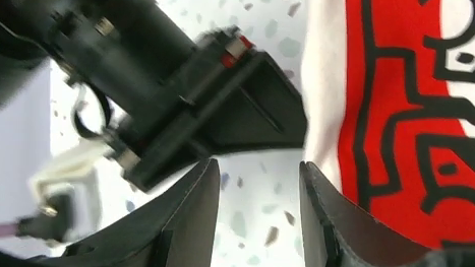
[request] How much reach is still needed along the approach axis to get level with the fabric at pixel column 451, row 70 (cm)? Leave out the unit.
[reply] 7.5
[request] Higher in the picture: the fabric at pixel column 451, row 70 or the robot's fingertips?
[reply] the fabric at pixel column 451, row 70
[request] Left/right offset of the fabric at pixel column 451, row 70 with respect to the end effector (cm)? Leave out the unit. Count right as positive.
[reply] 10.2
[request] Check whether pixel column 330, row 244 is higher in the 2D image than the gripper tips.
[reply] no
